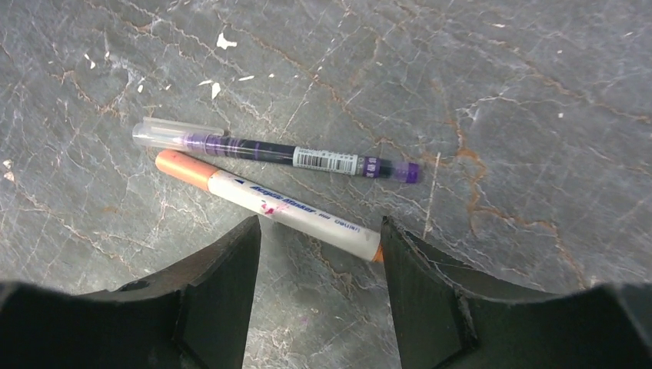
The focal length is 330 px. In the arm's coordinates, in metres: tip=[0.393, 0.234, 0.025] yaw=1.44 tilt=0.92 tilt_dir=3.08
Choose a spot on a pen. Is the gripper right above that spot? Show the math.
Pen: at (351, 237)
Going straight down, the gripper lands at: (321, 222)
Gap right in the image ≈ 0.014 m
Gap up in the image ≈ -0.006 m
Image right, in the arm's axes = (cos(yaw), sin(yaw)) = (cos(1.44), sin(1.44)) = (0.130, 0.991)
Image up, in the arm's axes = (-sin(yaw), cos(yaw)) = (-0.991, 0.130)
Move = gap right * image right + gap up * image up = 0.014 * (0.130, 0.991) + (-0.006) * (-0.991, 0.130) = (0.008, 0.013) m
Target = tip + move = (0.393, 0.234) + (0.008, 0.013) = (0.401, 0.247) m
Length of the move = sqrt(0.008^2 + 0.013^2) = 0.015 m
Lined up (within 0.02 m)? 0.015 < 0.02, so yes
